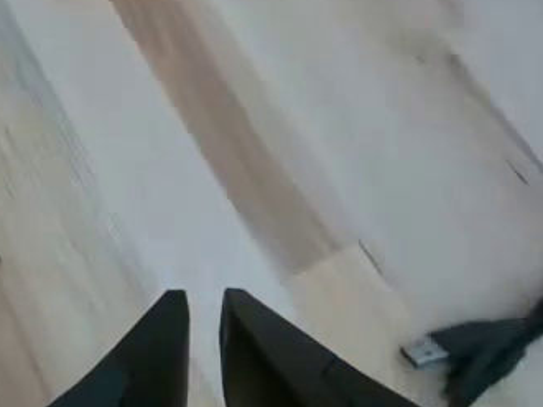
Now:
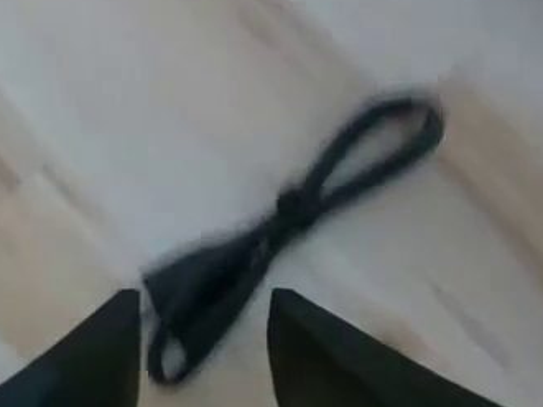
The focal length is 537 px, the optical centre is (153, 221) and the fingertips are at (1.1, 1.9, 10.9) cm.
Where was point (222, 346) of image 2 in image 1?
[479, 398]
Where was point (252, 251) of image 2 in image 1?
[518, 335]
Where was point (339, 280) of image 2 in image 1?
out of view
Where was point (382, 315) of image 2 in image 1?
out of view
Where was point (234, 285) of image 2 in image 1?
[505, 358]
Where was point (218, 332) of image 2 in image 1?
[487, 387]
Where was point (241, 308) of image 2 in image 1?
[503, 376]
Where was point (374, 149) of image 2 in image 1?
out of view
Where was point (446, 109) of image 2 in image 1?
out of view
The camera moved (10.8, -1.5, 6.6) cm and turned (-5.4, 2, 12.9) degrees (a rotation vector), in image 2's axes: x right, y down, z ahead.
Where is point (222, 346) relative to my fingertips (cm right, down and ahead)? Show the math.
Same point in image 1: (479, 398)
Lens distortion: small
With the camera's turn undone = (479, 398) rotated by (5.4, -2, -12.9) degrees = (472, 270)
Parallax in x = 472 - 222 = 250 px
Pixels from centre = 472 - 153 = 319 px
Depth = (focal length * move right - pixels from centre * move ahead) / parallax = (537 * 10.8 - 319 * 6.6) / 250 = (5799.6 - 2105.4) / 250 = 3694.2 / 250 = 14.8 cm
Right of the camera = (x - centre x) * depth / focal length = (222 - 153) * 14.8 / 537 = 1.9 cm
Down from the camera = (y - centre y) * depth / focal length = (346 - 221) * 14.8 / 537 = 3.4 cm
Offset = (right, down, depth) - fingertips = (1.9, 3.4, 14.8) - (1.1, 1.9, 10.9) = (0.8, 1.5, 3.9) cm
Is that point where the fingertips would close? no
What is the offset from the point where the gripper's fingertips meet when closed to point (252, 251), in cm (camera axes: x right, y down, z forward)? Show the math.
Same point in image 1: (518, 335)
Lens distortion: small
With the camera's turn undone = (518, 335) rotated by (5.4, -2, -12.9) degrees = (499, 202)
Parallax in x = 499 - 252 = 247 px
Pixels from centre = 499 - 153 = 346 px
Depth = (focal length * move right - pixels from centre * move ahead) / parallax = (537 * 10.8 - 346 * 6.6) / 247 = (5799.6 - 2283.6) / 247 = 3516 / 247 = 14.2 cm
Right of the camera = (x - centre x) * depth / focal length = (252 - 153) * 14.2 / 537 = 2.6 cm
Down from the camera = (y - centre y) * depth / focal length = (251 - 221) * 14.2 / 537 = 0.8 cm
Offset = (right, down, depth) - fingertips = (2.6, 0.8, 14.2) - (1.1, 1.9, 10.9) = (1.5, -1.1, 3.3) cm
Is that point where the fingertips would close? no
